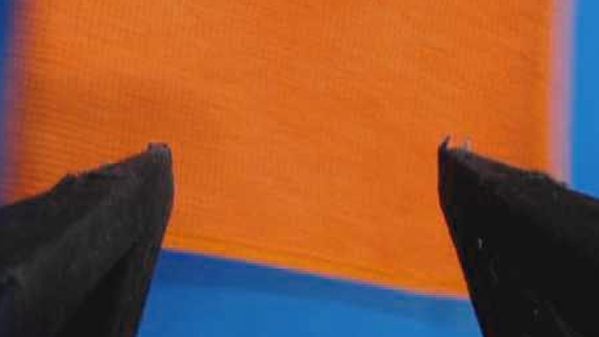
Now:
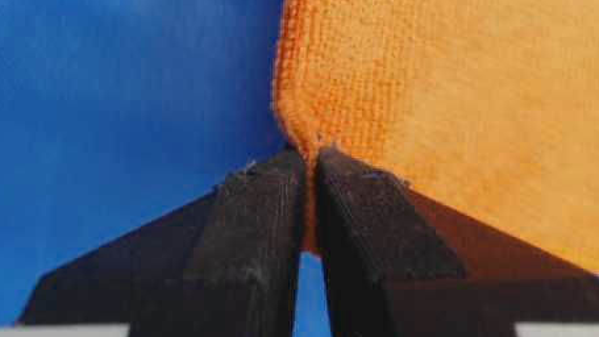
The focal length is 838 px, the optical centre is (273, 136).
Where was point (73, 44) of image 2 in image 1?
out of view
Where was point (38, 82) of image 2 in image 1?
out of view
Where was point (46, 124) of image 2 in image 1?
out of view
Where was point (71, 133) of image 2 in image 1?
out of view
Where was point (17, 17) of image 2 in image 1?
out of view
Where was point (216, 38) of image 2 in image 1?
out of view
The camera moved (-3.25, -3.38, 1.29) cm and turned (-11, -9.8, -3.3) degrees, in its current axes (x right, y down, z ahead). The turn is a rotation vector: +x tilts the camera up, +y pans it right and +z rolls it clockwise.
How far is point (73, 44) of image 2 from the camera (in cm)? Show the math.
In image 1: out of view, so can't triangulate
Depth by eye ~ 19.6 cm
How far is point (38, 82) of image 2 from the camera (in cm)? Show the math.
In image 1: out of view, so can't triangulate
Depth by eye ~ 19.7 cm
